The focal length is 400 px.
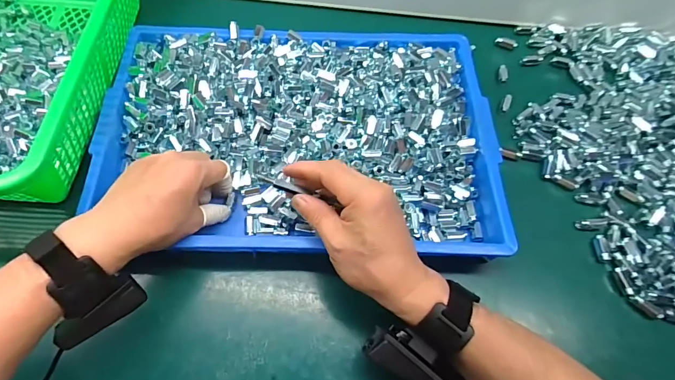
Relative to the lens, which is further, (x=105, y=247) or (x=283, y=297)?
(x=283, y=297)

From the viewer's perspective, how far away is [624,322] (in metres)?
0.430

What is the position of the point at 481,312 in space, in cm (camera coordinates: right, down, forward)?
(11.1, 9.6, 32.1)

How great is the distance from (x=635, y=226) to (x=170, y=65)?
553 millimetres

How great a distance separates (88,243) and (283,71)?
0.287 meters

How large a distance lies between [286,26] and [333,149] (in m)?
0.454

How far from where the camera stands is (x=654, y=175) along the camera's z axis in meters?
0.497

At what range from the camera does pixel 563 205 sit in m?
0.473

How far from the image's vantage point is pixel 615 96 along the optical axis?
550mm

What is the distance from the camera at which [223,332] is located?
0.372 meters

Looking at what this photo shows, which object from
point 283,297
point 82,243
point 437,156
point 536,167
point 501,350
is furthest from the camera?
point 536,167

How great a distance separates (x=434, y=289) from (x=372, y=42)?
0.329 meters

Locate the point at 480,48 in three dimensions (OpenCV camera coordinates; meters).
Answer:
(0.200, -0.201, 0.589)

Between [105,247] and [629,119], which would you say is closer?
[105,247]

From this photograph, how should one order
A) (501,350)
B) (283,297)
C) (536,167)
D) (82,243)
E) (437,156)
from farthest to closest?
(536,167), (437,156), (283,297), (501,350), (82,243)

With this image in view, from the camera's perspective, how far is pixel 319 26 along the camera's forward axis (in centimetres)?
77.0

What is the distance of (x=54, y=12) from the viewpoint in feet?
1.744

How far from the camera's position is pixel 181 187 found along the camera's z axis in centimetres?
33.0

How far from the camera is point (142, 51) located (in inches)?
18.34

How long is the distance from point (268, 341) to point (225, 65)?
12.13 inches

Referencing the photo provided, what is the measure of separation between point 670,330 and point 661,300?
2.9 centimetres

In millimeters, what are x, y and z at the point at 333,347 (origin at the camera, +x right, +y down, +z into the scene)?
(-5, 148, 374)

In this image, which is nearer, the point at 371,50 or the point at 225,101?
the point at 225,101
